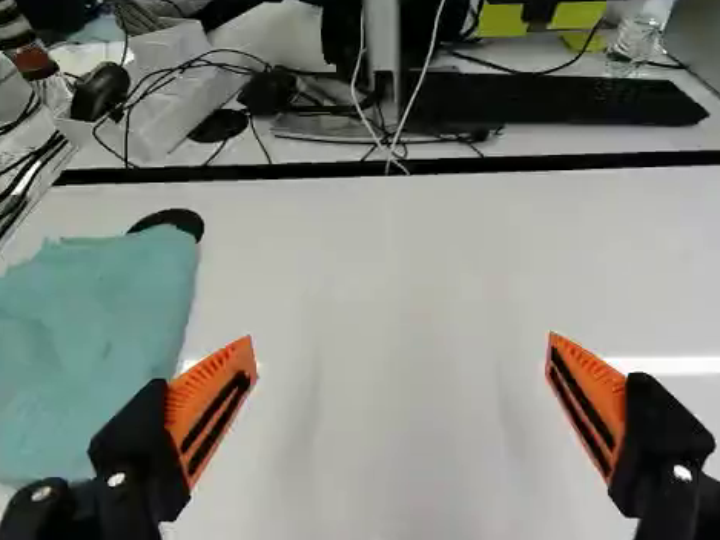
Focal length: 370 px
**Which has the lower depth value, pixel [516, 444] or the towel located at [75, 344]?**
pixel [516, 444]

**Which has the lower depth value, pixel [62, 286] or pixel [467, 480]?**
pixel [467, 480]

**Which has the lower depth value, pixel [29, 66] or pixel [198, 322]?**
pixel [198, 322]

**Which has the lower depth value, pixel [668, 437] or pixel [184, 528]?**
pixel [668, 437]

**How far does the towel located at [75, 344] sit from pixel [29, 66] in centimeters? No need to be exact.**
roughly 58 cm

